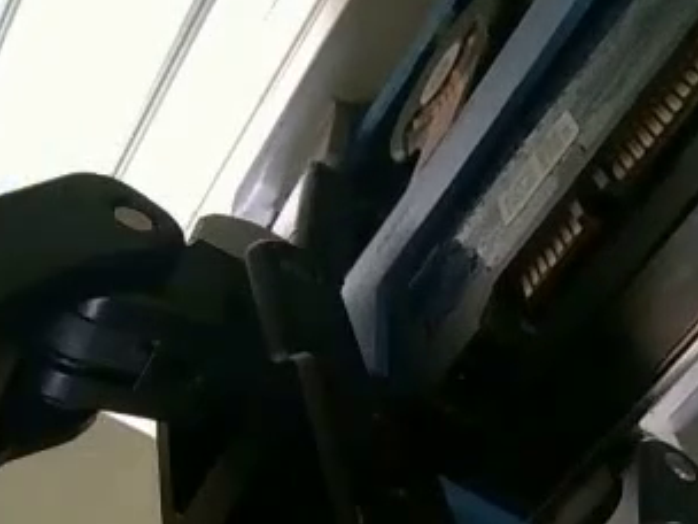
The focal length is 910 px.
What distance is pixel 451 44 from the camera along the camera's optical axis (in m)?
0.179

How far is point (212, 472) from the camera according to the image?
0.104 meters

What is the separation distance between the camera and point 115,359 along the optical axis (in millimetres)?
102

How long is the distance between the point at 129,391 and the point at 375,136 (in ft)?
0.364

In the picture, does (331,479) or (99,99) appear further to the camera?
(99,99)

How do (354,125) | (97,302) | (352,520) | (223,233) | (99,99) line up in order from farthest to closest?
(99,99), (354,125), (223,233), (97,302), (352,520)

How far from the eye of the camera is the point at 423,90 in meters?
0.182

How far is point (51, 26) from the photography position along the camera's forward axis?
235 millimetres

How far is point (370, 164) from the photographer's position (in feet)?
0.631

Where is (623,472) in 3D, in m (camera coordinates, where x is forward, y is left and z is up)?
(0.117, -0.036, -0.028)

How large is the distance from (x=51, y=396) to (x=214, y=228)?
0.035m

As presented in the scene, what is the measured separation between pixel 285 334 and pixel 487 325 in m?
0.024

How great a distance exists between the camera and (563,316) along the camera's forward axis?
4.05 inches

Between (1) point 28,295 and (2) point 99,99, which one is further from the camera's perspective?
(2) point 99,99

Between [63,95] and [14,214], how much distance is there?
0.501ft

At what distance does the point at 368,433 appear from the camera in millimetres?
91

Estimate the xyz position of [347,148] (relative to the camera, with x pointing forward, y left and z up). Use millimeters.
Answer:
(214, 0, 26)

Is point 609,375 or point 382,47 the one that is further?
point 382,47

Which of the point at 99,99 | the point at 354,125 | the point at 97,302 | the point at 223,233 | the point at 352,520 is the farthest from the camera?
the point at 99,99

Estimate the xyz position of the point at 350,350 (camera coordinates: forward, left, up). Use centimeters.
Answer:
(10.7, 0.0, -1.0)

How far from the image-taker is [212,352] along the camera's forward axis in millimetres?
108

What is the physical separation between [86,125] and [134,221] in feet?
0.484
